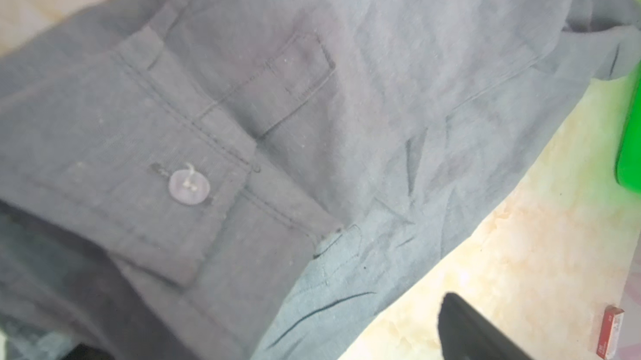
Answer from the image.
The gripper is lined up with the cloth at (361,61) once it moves 40 millimeters to the right and 52 millimeters up.
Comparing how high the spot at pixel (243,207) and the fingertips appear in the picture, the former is higher.
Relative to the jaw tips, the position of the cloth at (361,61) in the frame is higher.
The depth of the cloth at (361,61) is 166 millimeters.
